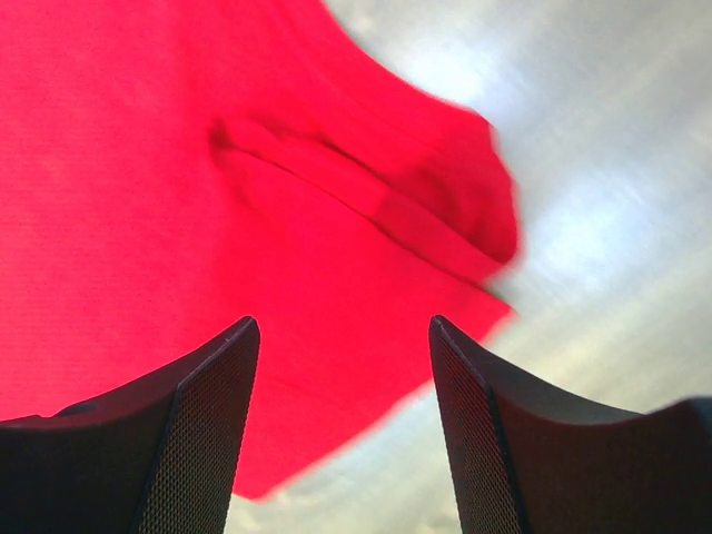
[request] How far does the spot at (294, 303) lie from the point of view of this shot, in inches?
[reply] 9.0
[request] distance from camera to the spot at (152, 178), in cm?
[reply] 22.7
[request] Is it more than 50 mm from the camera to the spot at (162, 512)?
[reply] yes
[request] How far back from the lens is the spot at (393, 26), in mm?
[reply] 189
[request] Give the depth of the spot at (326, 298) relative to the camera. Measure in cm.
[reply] 22.5
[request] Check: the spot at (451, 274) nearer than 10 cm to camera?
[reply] no
